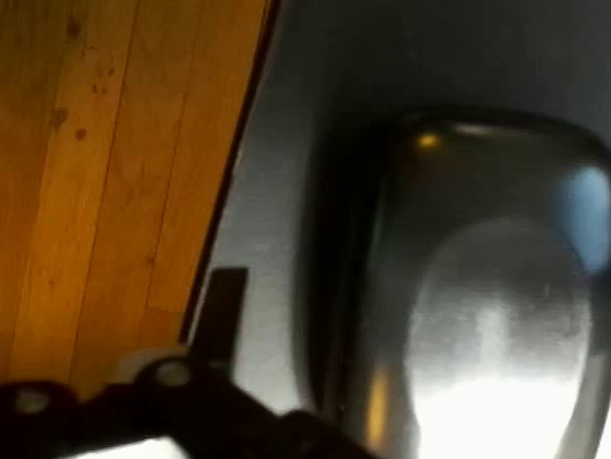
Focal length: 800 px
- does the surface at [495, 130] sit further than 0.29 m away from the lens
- nope
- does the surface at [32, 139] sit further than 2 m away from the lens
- nope
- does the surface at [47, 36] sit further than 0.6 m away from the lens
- yep
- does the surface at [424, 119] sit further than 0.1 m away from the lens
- yep
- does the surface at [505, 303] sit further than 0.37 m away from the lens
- nope
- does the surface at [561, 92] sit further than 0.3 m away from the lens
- nope
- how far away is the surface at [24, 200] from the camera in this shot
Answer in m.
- around 0.839 m
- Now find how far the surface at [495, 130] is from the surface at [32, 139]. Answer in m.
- around 0.745 m
